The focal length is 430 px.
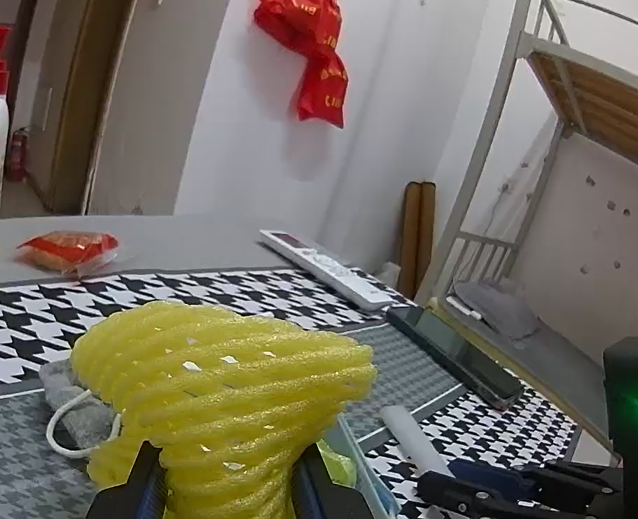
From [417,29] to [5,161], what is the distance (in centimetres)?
315.4

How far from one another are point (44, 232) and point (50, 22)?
3541mm

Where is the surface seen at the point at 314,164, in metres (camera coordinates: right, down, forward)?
(-0.010, -0.393, 1.755)

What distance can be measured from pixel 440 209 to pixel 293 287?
2.205m

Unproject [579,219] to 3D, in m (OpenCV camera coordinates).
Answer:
(1.367, -0.268, 1.952)

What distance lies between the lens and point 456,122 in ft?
7.927

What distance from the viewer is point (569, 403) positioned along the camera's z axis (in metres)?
1.184

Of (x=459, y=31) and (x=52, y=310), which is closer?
(x=52, y=310)

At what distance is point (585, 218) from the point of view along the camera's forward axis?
1.934 meters

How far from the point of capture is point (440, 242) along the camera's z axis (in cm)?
147.1

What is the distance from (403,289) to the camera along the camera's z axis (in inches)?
95.62

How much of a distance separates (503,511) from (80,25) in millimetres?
2878

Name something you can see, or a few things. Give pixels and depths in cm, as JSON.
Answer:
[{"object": "red bag", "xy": [312, 43], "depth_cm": 136.8}]

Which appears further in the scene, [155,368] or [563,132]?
[563,132]

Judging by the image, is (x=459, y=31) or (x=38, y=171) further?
(x=38, y=171)

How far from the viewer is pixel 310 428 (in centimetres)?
9.9

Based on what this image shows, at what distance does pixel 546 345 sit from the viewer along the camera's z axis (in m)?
1.650

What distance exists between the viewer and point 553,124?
2001 millimetres
